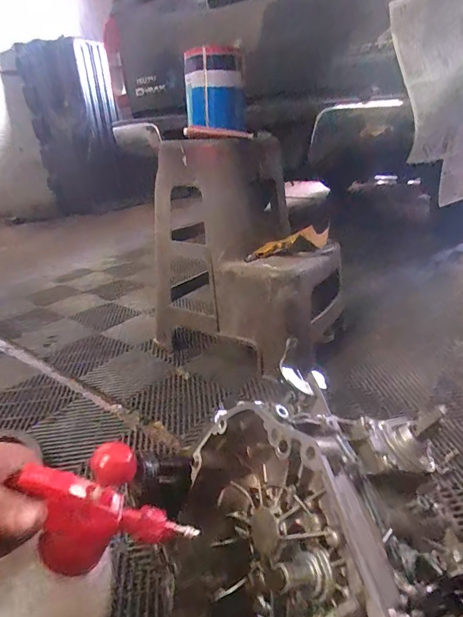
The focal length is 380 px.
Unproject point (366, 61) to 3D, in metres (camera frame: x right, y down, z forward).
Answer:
(0.428, -0.784, 1.213)

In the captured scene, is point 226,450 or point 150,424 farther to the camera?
point 150,424

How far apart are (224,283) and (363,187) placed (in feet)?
3.817

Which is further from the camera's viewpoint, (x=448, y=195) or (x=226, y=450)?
(x=448, y=195)

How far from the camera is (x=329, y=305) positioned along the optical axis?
1059 mm

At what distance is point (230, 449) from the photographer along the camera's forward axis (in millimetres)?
499

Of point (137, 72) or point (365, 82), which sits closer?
point (365, 82)

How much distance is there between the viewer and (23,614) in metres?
0.275

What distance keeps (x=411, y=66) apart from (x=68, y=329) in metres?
1.397

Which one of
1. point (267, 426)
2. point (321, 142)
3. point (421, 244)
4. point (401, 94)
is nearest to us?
point (267, 426)

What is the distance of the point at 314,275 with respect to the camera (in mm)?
938

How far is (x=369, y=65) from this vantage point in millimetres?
1215

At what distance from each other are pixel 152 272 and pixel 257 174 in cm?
75.3

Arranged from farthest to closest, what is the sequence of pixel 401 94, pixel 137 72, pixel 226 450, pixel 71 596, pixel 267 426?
pixel 137 72 > pixel 401 94 > pixel 226 450 > pixel 267 426 > pixel 71 596

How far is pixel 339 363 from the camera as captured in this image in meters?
1.039

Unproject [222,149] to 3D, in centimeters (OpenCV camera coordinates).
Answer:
(-2.4, -41.0, 98.4)

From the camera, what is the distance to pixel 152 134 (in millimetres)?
1818

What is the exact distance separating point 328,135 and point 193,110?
581mm

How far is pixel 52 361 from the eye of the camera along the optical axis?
111.8 cm

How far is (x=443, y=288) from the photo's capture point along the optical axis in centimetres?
148.1

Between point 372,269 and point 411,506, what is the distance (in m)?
1.362

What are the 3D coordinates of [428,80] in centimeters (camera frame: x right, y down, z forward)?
(59.7, -69.2, 115.9)

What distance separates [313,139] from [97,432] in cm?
118.9
